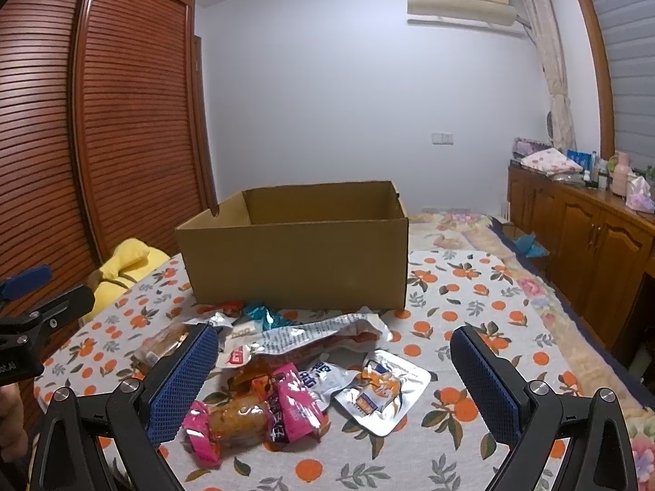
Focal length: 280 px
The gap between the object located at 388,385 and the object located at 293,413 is 0.022 meters.
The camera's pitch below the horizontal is 23 deg.
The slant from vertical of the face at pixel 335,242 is 1 deg.
